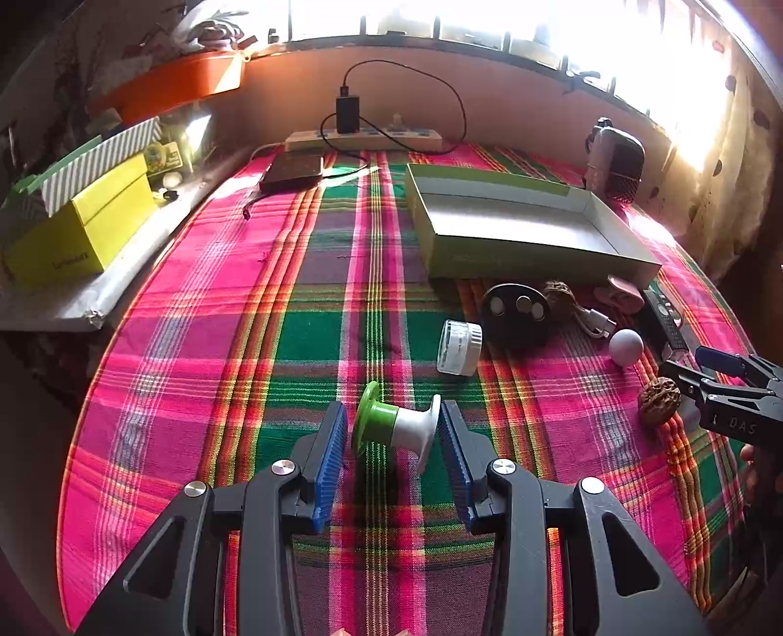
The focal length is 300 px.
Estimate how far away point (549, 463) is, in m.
0.125
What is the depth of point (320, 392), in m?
0.149
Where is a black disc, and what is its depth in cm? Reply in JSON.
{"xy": [518, 313], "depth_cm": 16.5}
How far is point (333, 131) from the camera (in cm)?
42.6
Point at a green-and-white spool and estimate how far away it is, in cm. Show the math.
Position in the image: (394, 427)
Endpoints: (355, 418), (434, 436)
Size in the image = sqrt((434 - 355)**2 + (436 - 418)**2) = 81 px
True size ~ 3.1 cm
Distance from the camera = focal length * true size / size in the image = 300 * 3.1 / 81 = 11.5 cm
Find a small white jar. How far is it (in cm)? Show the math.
Position in the image: (459, 347)
Endpoints: (456, 375), (463, 322)
Size in the image = sqrt((463 - 456)**2 + (375 - 322)**2) = 53 px
True size ~ 2.6 cm
Distance from the camera = focal length * true size / size in the image = 300 * 2.6 / 53 = 14.7 cm
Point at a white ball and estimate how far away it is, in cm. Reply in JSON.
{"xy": [626, 346], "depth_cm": 15.4}
